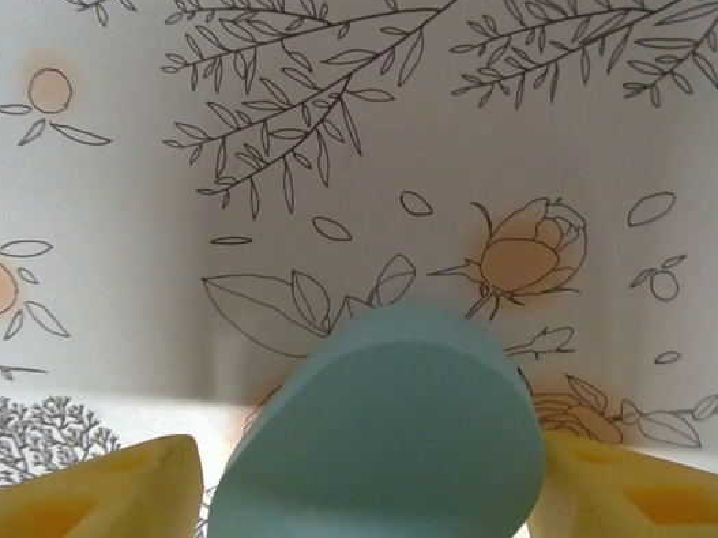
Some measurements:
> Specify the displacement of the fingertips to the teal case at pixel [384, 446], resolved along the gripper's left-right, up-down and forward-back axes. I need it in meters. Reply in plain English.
It's 0.003 m to the right, 0.015 m up and 0.013 m back.
